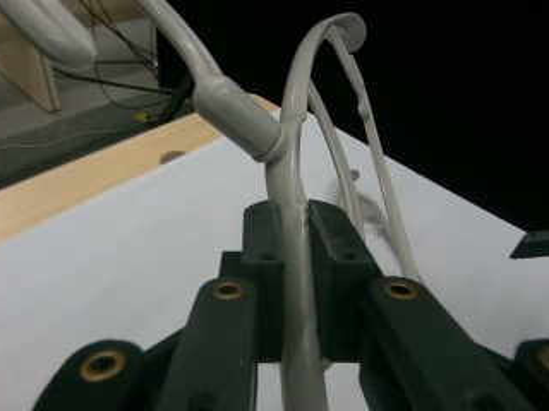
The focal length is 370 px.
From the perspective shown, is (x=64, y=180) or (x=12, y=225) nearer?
(x=12, y=225)

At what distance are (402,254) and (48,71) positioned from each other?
1.679 m

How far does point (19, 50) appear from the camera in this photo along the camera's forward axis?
1.521m

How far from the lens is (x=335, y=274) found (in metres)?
0.071

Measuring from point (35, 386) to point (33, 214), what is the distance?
21.2 cm

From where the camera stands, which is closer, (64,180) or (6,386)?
(6,386)

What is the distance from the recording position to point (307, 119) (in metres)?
0.639

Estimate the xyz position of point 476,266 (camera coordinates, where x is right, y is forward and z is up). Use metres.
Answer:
(0.246, 0.461, -0.074)

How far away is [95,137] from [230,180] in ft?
4.381

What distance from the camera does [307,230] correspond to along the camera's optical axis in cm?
9.1

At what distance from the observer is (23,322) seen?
31.4 cm

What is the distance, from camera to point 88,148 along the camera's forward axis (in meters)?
1.535

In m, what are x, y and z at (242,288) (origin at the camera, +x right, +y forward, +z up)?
(-0.006, 0.067, -0.015)

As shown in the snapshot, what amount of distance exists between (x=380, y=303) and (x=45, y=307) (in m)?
0.356

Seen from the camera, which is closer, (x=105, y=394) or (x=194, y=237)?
(x=105, y=394)

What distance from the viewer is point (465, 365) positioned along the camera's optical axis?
0.048 m

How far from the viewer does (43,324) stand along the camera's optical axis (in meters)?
0.316

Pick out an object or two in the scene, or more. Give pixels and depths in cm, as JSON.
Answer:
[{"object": "grey bar", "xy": [301, 283], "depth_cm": 8.6}]
